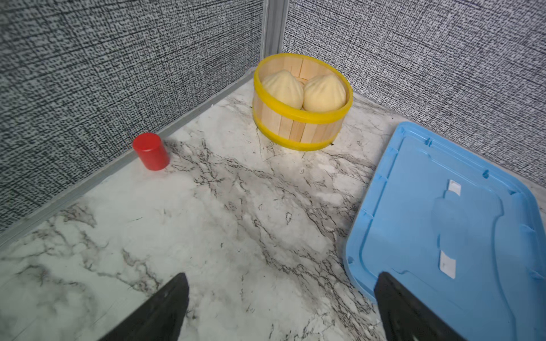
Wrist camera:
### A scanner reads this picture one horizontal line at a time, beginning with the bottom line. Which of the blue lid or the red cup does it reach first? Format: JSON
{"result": "the blue lid"}

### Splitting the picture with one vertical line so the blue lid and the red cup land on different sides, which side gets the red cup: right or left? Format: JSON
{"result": "left"}

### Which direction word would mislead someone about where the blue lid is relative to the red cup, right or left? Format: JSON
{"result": "left"}

